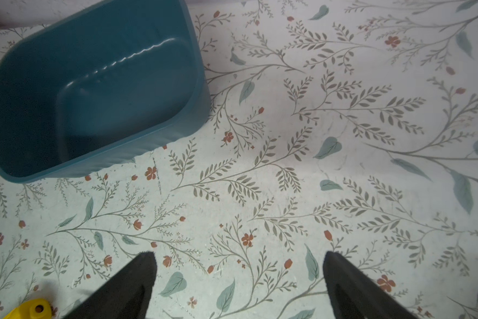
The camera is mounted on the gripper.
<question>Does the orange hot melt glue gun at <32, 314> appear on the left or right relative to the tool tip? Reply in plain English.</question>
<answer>For alignment with the orange hot melt glue gun at <32, 314>, the direction of travel is left.</answer>
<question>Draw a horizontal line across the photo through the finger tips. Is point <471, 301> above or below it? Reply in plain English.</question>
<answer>In the photo, point <471, 301> is below the finger tips.</answer>
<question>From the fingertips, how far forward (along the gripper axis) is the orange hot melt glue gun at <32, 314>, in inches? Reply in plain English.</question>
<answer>The approach-axis offset between the TCP and the orange hot melt glue gun at <32, 314> is 1.9 in.</answer>
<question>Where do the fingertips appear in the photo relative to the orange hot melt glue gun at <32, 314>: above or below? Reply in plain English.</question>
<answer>In the photo, the fingertips are above the orange hot melt glue gun at <32, 314>.</answer>
